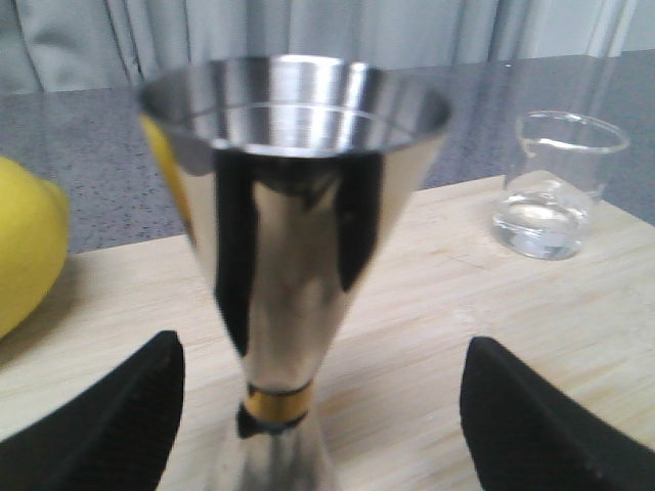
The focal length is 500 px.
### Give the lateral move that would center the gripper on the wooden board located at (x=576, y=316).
About 10.7 cm right.

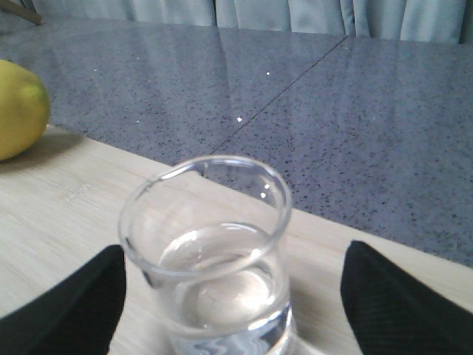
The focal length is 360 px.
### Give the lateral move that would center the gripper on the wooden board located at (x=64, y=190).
About 10.2 cm left.

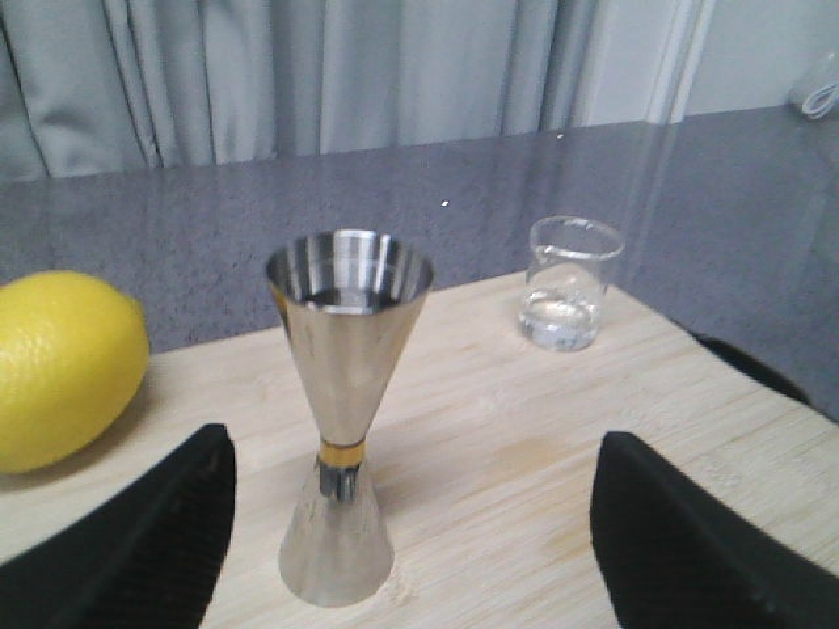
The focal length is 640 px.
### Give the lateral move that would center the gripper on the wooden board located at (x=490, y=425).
About 3.6 cm right.

